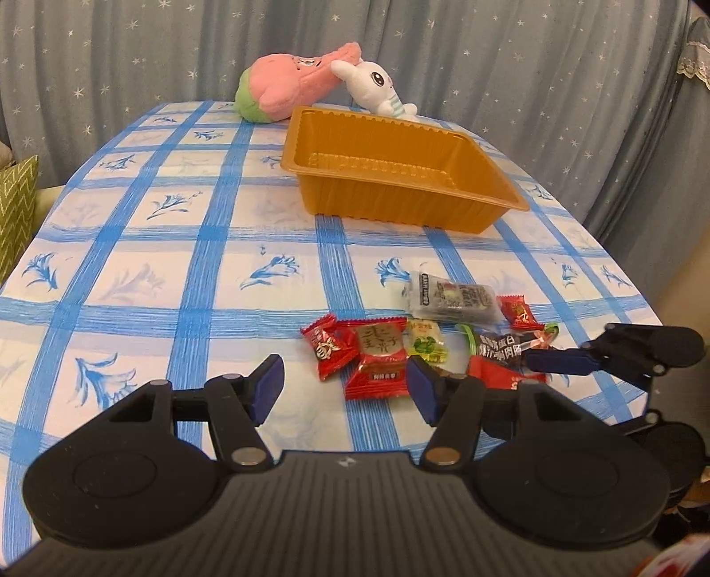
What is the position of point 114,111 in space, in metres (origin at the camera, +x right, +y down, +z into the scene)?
(-0.612, -0.446, 0.629)

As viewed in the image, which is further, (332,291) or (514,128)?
(514,128)

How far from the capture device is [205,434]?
162mm

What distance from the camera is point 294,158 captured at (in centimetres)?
30.2

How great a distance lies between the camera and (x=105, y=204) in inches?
11.87

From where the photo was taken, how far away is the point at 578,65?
2.373 ft

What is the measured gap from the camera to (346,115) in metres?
0.425

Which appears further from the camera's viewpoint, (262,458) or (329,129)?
(329,129)

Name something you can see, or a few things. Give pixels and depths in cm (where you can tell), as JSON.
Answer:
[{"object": "pink plush", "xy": [289, 87], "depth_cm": 46.8}, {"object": "dark packet", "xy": [501, 349], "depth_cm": 22.3}, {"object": "blue-checked tablecloth", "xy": [177, 266], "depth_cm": 25.7}, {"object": "red square packet", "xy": [377, 362], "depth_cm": 18.8}, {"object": "orange plastic tray", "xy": [399, 195], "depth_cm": 31.6}, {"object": "clear grey bar packet", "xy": [451, 299]}]

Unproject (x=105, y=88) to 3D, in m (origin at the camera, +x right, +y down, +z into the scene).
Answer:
(-0.621, -0.495, 0.575)

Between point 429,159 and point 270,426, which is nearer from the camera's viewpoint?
point 270,426

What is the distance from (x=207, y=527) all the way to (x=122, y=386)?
0.180 meters

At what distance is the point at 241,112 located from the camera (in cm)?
51.7

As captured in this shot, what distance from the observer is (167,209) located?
1.026ft

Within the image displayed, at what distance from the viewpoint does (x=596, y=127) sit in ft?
2.764

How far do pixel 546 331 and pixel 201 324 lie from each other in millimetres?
278

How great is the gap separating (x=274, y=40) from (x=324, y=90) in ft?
1.037

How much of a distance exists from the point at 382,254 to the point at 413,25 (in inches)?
26.77
